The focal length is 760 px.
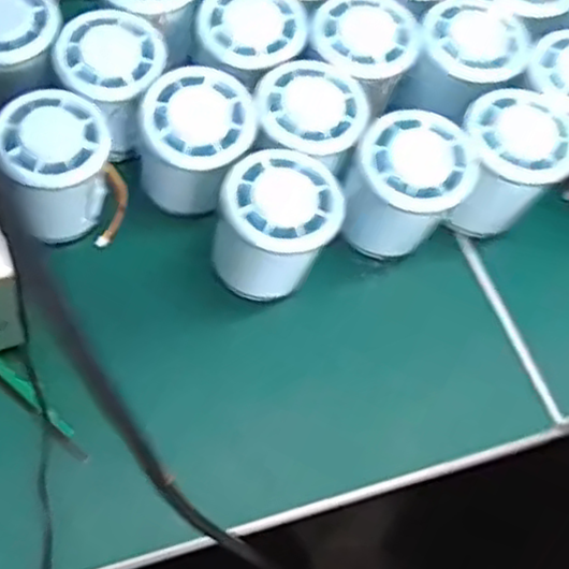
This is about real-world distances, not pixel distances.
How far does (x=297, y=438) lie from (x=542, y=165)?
7.43 inches

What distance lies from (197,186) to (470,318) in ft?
0.584

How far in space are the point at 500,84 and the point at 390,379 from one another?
16.7 cm

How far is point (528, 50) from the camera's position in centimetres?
46.6

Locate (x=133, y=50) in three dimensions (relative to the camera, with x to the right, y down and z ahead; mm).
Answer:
(-81, -120, 410)

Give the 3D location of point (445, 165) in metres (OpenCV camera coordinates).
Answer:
(0.075, -0.056, 0.413)

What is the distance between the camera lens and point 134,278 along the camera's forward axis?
42.2cm

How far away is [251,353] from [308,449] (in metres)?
0.067

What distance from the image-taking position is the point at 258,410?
0.441m

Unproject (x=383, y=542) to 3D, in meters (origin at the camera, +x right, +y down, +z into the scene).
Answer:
(0.131, 0.352, 1.044)

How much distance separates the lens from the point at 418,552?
1017mm

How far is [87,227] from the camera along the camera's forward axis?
413 mm

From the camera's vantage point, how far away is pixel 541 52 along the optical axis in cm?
46.7

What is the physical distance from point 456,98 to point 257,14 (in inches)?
4.51

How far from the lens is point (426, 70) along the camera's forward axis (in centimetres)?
44.5

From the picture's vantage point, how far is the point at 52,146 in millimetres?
372

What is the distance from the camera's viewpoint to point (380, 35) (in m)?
0.449
